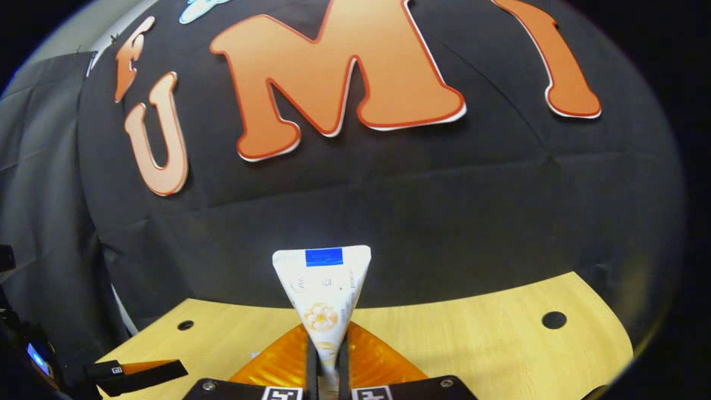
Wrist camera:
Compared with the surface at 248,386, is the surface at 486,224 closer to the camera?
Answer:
nope
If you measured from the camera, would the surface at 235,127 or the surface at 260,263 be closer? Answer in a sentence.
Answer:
In the comparison between the surface at 235,127 and the surface at 260,263, the closer to the camera is the surface at 235,127.
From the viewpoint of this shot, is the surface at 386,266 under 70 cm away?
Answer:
yep
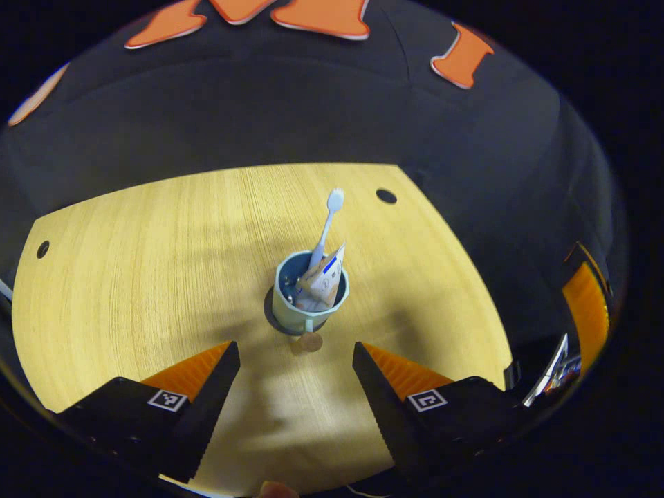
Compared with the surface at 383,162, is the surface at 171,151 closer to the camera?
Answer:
yep
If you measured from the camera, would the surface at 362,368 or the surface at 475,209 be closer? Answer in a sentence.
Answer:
In the comparison between the surface at 362,368 and the surface at 475,209, the closer to the camera is the surface at 362,368.
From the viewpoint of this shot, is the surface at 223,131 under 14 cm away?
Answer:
nope
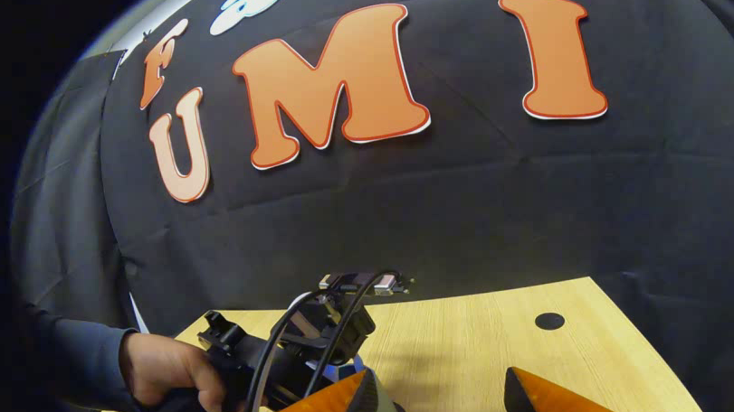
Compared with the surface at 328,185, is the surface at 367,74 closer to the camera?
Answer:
yep
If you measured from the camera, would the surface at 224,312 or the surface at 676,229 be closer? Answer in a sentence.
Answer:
In the comparison between the surface at 224,312 and the surface at 676,229, the closer to the camera is the surface at 676,229.
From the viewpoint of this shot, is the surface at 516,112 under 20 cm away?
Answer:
nope
